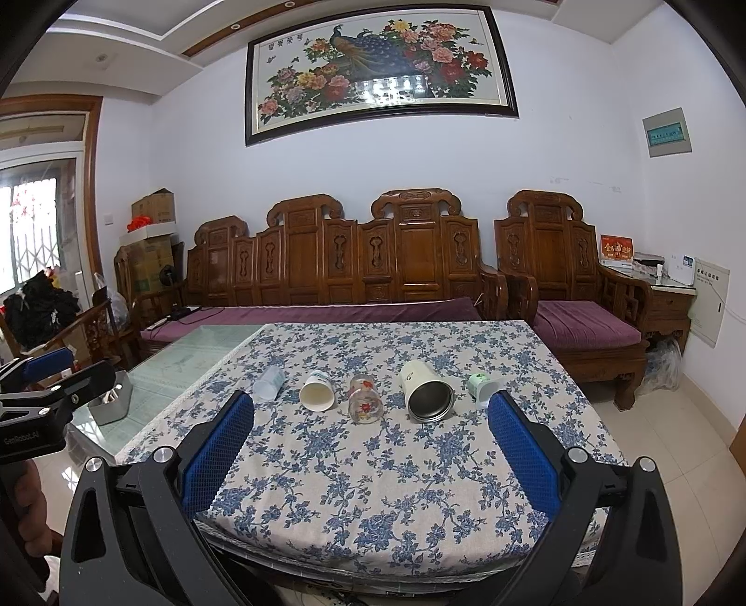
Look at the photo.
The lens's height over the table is 0.370 meters.
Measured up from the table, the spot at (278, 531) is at 0.000 meters.
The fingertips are 0.294 meters off the table.
